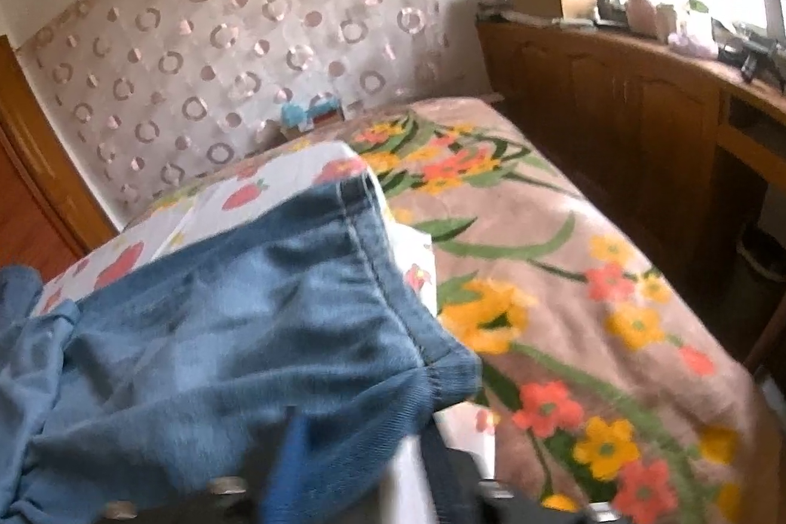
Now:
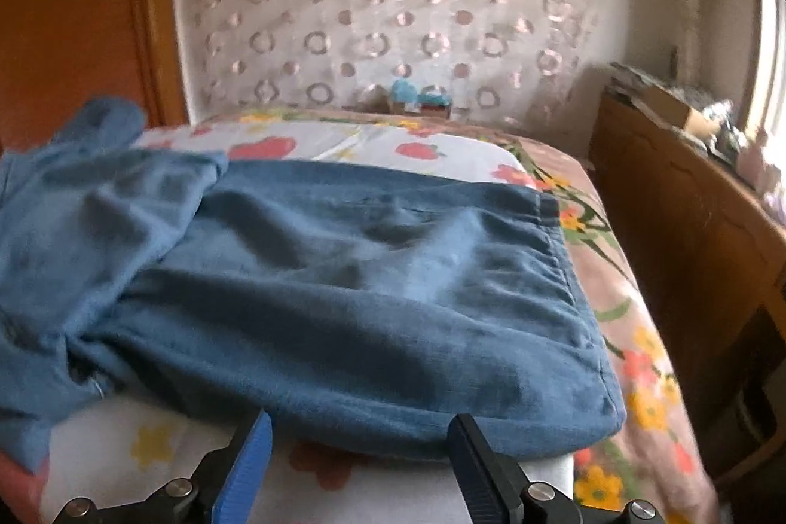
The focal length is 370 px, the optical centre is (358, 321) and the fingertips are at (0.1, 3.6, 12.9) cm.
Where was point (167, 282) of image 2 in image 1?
[39, 450]
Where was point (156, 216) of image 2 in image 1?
[32, 388]
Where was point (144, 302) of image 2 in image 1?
[36, 471]
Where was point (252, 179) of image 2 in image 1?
[100, 311]
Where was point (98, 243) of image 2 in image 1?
[9, 427]
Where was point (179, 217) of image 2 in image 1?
[47, 381]
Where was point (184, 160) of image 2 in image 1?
[42, 322]
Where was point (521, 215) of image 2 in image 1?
[324, 218]
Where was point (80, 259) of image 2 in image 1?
[3, 444]
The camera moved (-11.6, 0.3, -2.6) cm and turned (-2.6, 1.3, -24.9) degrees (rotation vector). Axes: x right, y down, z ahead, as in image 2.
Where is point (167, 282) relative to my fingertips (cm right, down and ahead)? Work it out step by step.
Match in image 1: (39, 450)
Lens distortion: too large to triangulate
Estimated depth ≈ 18.0 cm
Right of the camera ≈ -10.4 cm
Down from the camera ≈ -2.1 cm
Offset = (right, down, depth) - fingertips = (-10.4, -2.1, 18.0) - (0.1, 3.6, 12.9) = (-10.5, -5.7, 5.1) cm
Between the fingers? no
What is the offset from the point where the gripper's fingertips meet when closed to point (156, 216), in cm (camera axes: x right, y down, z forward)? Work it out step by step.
Match in image 1: (32, 388)
Lens distortion: too large to triangulate
Estimated depth ≈ 22.0 cm
Right of the camera ≈ -14.0 cm
Down from the camera ≈ -7.2 cm
Offset = (right, down, depth) - fingertips = (-14.0, -7.2, 22.0) - (0.1, 3.6, 12.9) = (-14.1, -10.8, 9.1) cm
Between the fingers? no
